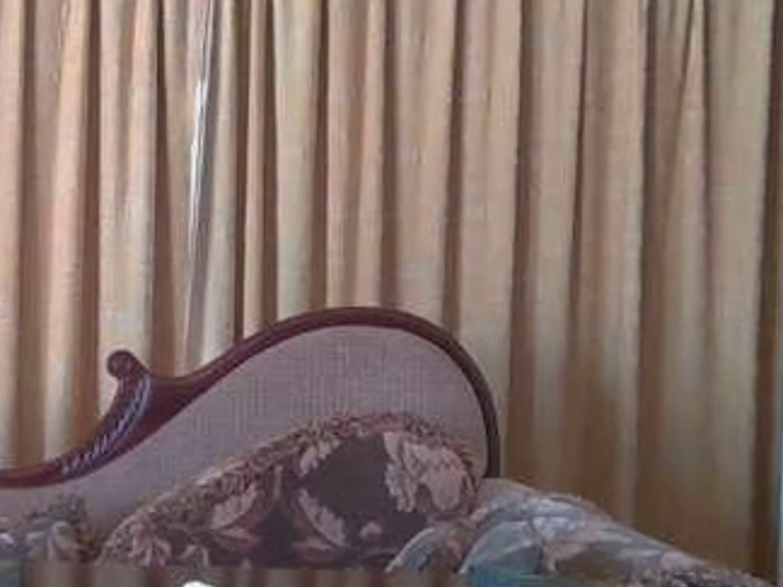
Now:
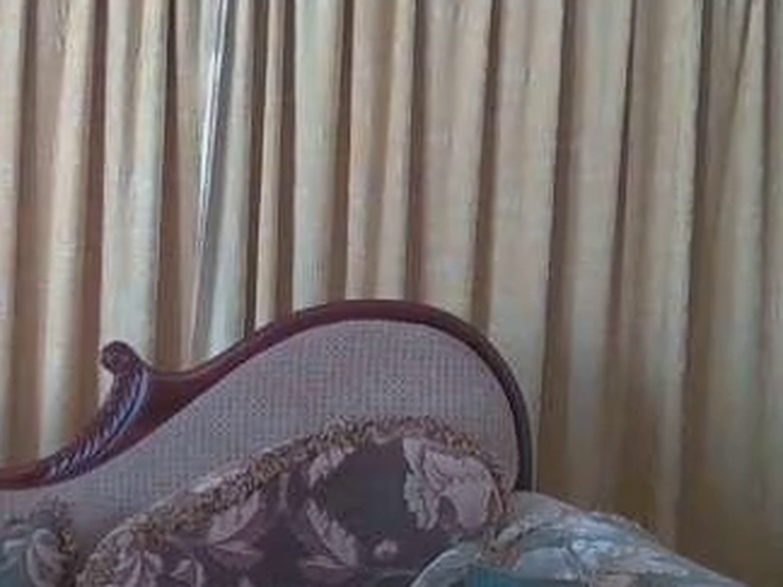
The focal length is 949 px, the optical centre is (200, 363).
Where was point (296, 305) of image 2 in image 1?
[281, 313]
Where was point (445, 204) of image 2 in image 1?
[417, 216]
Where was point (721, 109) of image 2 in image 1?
[666, 126]
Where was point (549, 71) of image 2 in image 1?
[509, 93]
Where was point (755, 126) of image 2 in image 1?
[697, 141]
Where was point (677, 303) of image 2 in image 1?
[630, 304]
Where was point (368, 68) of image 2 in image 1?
[343, 92]
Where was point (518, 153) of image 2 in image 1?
[482, 168]
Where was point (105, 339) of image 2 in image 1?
[106, 348]
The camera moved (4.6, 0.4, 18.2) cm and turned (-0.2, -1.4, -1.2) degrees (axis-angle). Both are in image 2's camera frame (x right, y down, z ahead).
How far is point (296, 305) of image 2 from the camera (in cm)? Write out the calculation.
Same point in image 1: (281, 313)
Lens distortion: small
Without the rotation = (281, 313) rotated by (0.2, 1.4, 1.2) degrees = (305, 312)
Disparity in x = 305 - 296 = 9 px, too small to triangulate
Depth by eye ≈ 237.6 cm
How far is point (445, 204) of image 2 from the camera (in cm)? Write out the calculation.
Same point in image 1: (417, 216)
Lens distortion: small
Without the rotation = (417, 216) rotated by (0.2, 1.4, 1.2) degrees = (445, 217)
Disparity in y = 217 - 204 = 13 px
Pixels from centre = 217 - 363 = -146 px
Depth = (focal length * move down - pixels from centre * move ahead) / disparity = (949 * 0.4 - (-146) * 18.2) / 13 = (379.6 - (-2657.2)) / 13 = 3036.8 / 13 = 233.6 cm
